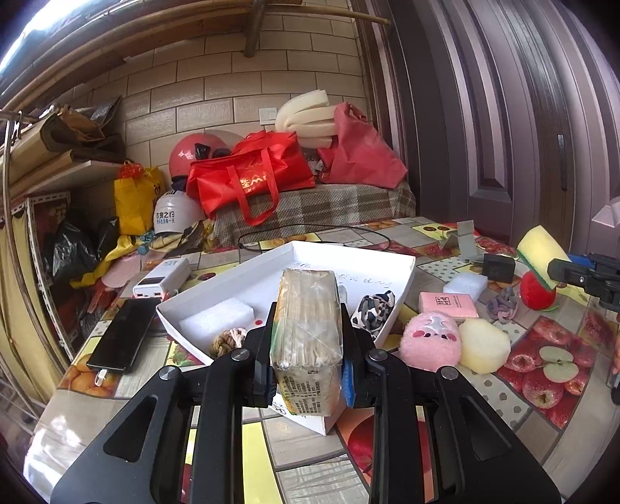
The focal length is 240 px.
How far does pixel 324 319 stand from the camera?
0.092 meters

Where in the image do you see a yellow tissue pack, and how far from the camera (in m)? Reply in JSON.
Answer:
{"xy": [308, 330], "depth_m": 0.088}

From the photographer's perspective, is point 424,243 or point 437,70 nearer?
point 424,243

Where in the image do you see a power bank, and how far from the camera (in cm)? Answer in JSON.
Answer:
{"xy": [162, 278], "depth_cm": 36.1}

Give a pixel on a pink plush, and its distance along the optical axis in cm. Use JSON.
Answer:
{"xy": [429, 337], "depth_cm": 18.3}

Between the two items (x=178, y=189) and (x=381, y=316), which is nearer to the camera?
(x=381, y=316)

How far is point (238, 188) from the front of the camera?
0.680 m

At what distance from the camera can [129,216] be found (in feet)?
2.234

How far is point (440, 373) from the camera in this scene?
0.217 ft

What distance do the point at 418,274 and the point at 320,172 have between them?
25.39 inches

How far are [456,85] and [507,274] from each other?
84.1cm

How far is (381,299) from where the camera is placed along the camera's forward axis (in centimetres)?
22.9

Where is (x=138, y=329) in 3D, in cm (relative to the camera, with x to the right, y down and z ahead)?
(-22.6, 10.1, 25.0)

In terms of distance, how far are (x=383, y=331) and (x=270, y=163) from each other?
2.019 ft

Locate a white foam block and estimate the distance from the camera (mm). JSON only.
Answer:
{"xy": [217, 316], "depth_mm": 269}

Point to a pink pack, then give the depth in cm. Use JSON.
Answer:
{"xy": [448, 303], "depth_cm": 24.2}

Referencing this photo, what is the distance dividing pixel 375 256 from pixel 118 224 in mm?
875

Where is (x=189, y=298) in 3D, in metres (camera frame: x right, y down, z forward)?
(-0.162, 0.062, 0.297)

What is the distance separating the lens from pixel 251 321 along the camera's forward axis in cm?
28.6

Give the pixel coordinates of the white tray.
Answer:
(402, 278)

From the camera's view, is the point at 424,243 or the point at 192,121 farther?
the point at 192,121

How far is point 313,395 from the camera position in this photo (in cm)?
8.9

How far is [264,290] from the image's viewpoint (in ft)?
1.221
